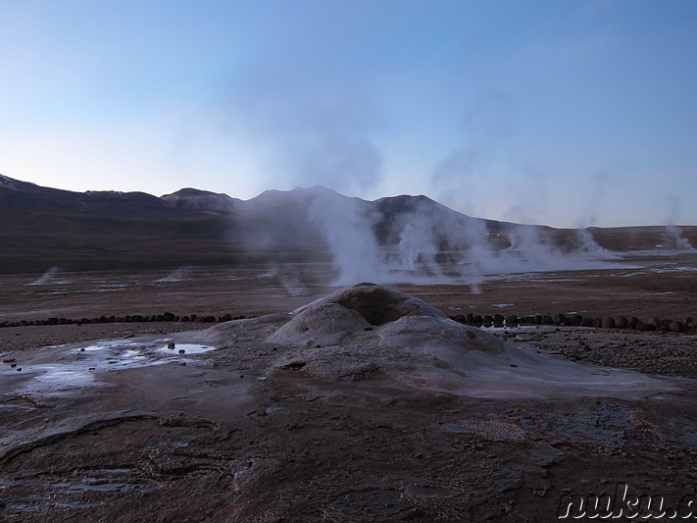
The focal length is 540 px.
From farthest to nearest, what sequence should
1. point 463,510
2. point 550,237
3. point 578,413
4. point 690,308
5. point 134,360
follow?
1. point 550,237
2. point 690,308
3. point 134,360
4. point 578,413
5. point 463,510

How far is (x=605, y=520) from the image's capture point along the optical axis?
118 inches

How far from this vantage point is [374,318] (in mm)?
8412

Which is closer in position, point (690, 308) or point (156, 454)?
point (156, 454)

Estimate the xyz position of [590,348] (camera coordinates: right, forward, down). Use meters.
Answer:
(3.69, 8.31, 1.33)

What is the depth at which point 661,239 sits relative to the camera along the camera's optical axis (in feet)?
238

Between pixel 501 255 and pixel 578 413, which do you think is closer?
pixel 578 413

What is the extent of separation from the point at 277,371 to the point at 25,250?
46646 mm

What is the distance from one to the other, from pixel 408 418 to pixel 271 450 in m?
1.27

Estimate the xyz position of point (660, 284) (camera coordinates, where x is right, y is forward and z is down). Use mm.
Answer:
(12039, 21114, 874)

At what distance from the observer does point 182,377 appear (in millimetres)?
6119

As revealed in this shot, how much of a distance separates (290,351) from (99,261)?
38.1 m

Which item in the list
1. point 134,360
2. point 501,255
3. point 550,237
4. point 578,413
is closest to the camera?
point 578,413

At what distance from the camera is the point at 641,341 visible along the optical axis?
8.63 metres

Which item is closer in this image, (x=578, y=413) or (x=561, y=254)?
(x=578, y=413)

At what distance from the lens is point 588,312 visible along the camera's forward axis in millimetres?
13329

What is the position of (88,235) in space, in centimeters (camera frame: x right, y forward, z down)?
(-3289, 6830, -334)

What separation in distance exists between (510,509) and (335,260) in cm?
3124

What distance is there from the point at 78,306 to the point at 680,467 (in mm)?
17132

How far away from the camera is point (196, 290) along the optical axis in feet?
73.7

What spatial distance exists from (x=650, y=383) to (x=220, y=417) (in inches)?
181

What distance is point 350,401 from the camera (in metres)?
5.12

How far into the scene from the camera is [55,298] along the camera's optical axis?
65.1ft
